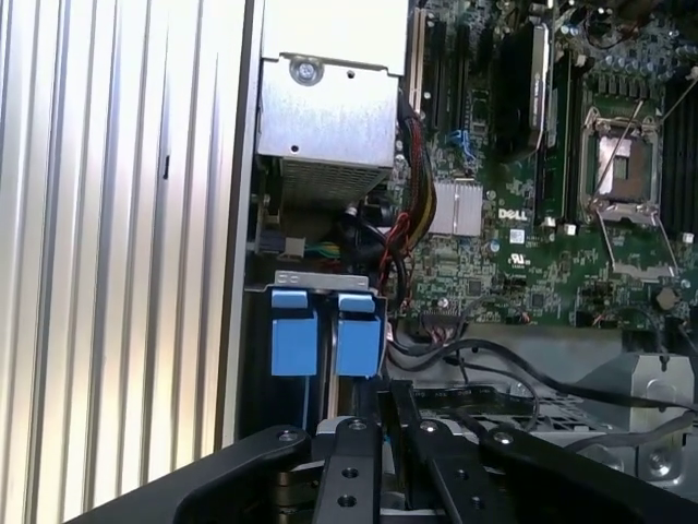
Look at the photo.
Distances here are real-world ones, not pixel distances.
**Question:** How much distance lies between point (x=509, y=264) and point (x=220, y=253), point to point? No need to be exact. Spell it out.
**Answer:** two hundred forty millimetres

**Question:** I'd like the distance from the camera to point (x=105, y=500). No need to be exact. Spell it out.
**Answer:** three hundred twenty-six millimetres

**Question:** What's the distance from my viewpoint to point (x=509, y=264)? No need to be exact. Spell it out.
**Answer:** three hundred sixty-three millimetres

**Question:** In three-dimensional space, how far apart are point (x=562, y=284) and point (x=105, y=500)? No need to be exact. Spell it out.
**Answer:** four hundred eight millimetres

**Question:** From the camera's point of view, which is nearer: point (x=653, y=151) or point (x=262, y=475)?
**Answer:** point (x=262, y=475)

**Question:** So how far away from us is point (x=562, y=284) in this picture? No need to be exact. Spell it out.
**Answer:** three hundred seventy-three millimetres

**Question:** How far is point (x=183, y=186) from me, looking through this camera? No need to be exact. Spell it out.
**Answer:** three hundred forty-five millimetres

**Question:** Tell me how far into the scene point (x=220, y=253) sits, measured from the camera. No need to be exact. Spell it out.
**Answer:** three hundred fifty millimetres

